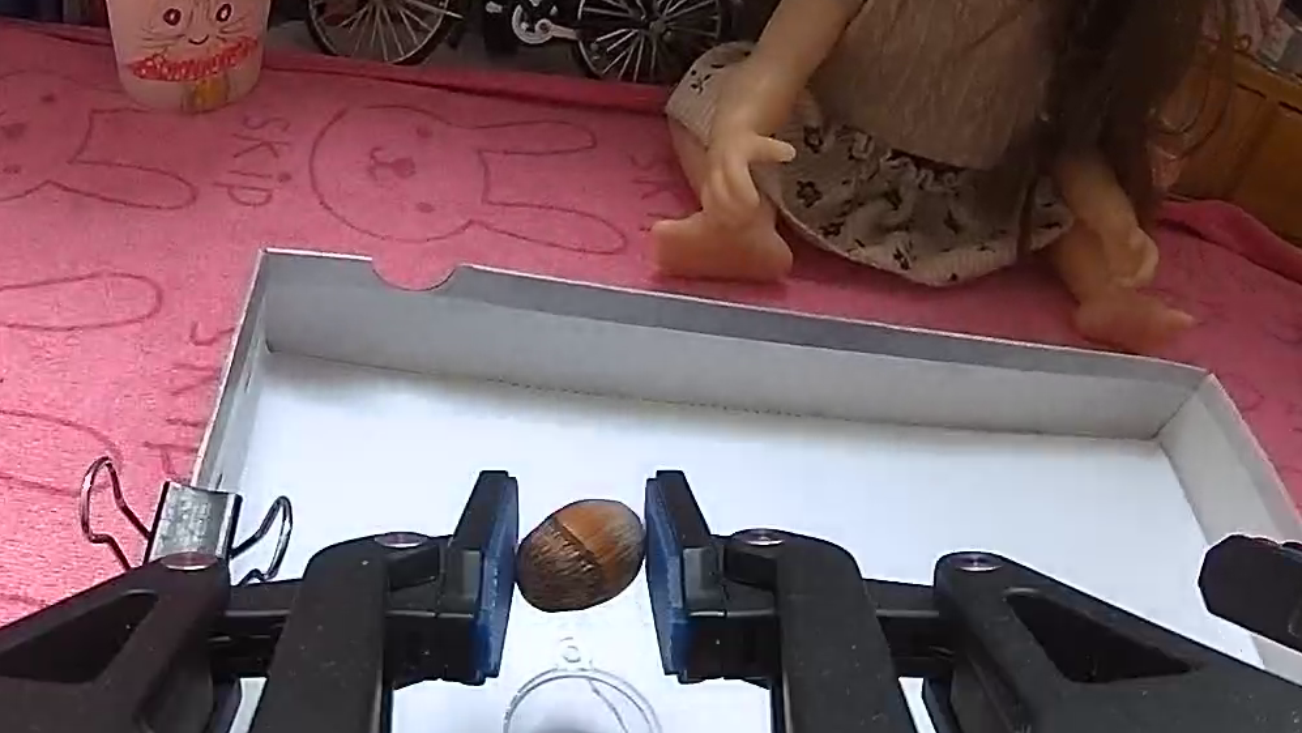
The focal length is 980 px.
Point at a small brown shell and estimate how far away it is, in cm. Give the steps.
Position in the image: (583, 554)
Edges: (580, 501), (580, 608)
Span in the image = 608 − 501 = 107 px
Physical span ≈ 1.7 cm
Distance = focal length × physical span / span in the image = 980 × 1.7 / 107 = 15.6 cm
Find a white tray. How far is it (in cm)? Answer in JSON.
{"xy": [366, 401], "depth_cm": 23.7}
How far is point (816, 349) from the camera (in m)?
0.257
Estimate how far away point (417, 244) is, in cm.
29.8
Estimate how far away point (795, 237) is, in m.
0.337
